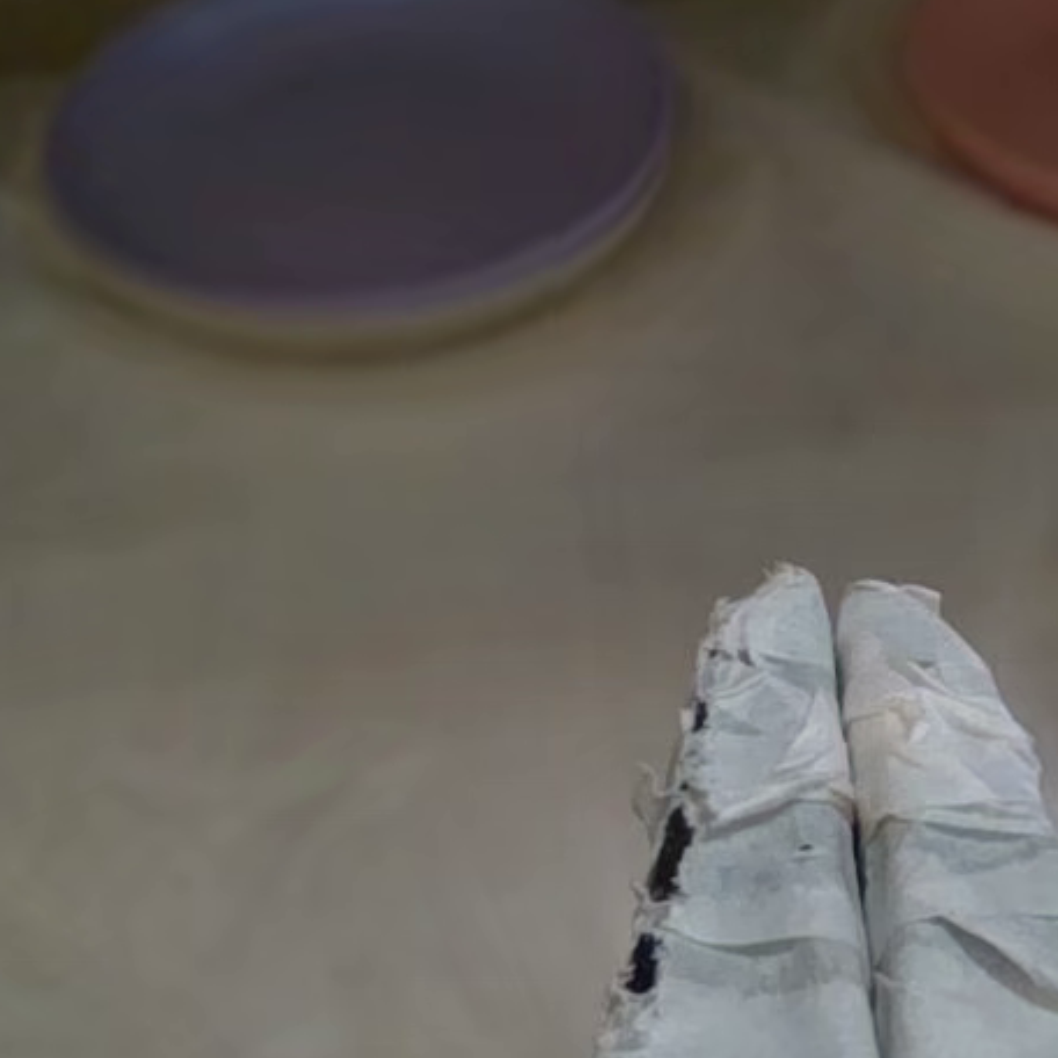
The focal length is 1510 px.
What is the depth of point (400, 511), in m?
0.429
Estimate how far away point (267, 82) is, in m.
0.519
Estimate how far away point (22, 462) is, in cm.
43.2
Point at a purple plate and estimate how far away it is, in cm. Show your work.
Pixel: (358, 140)
Edges: (49, 131), (669, 131)
Size in pixels = 669 - 49 = 620 px
True size ~ 20.3 cm
Depth = focal length * true size / size in pixels = 1510 * 20.3 / 620 = 49.4 cm
